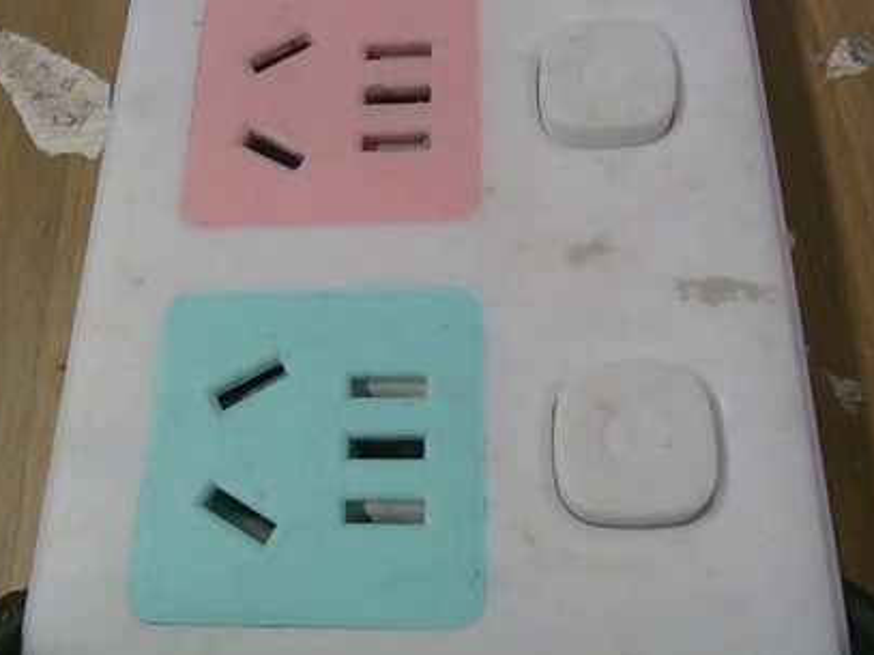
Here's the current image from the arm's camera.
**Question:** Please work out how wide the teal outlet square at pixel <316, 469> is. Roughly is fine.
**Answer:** 3 centimeters

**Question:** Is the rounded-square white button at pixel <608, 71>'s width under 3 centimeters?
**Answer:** Yes

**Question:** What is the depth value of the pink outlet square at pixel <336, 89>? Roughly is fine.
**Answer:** 10 centimeters

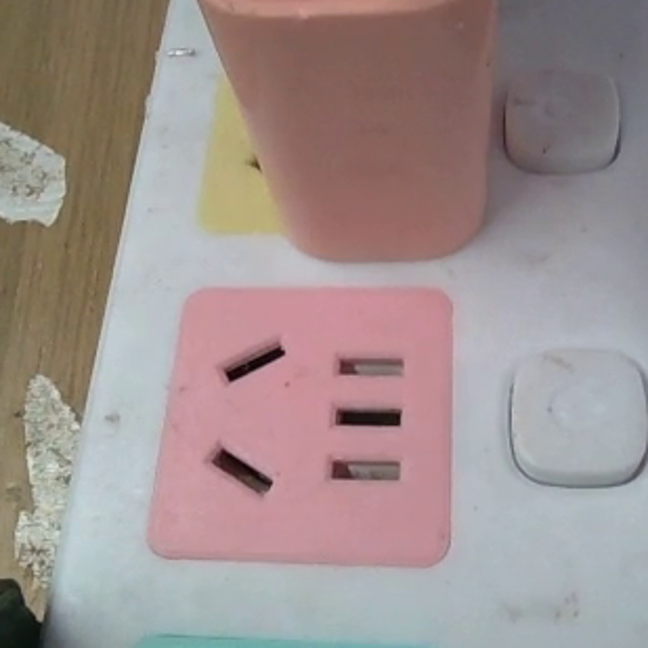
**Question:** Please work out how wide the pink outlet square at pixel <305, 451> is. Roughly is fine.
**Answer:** 3 centimeters

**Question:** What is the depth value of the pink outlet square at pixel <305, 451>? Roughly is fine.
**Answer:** 9 centimeters

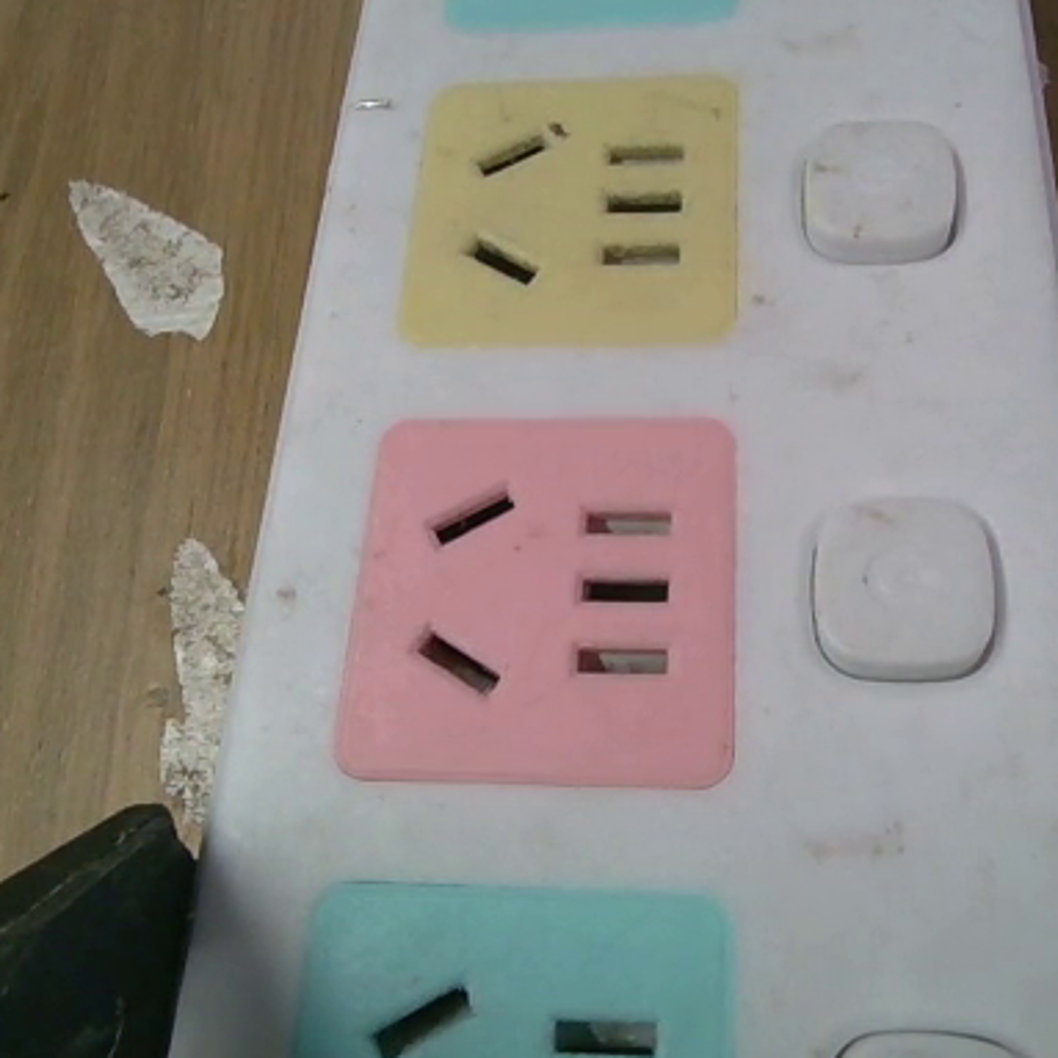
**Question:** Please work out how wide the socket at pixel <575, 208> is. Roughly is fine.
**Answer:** 3 centimeters

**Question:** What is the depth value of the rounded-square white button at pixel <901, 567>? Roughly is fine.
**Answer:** 9 centimeters

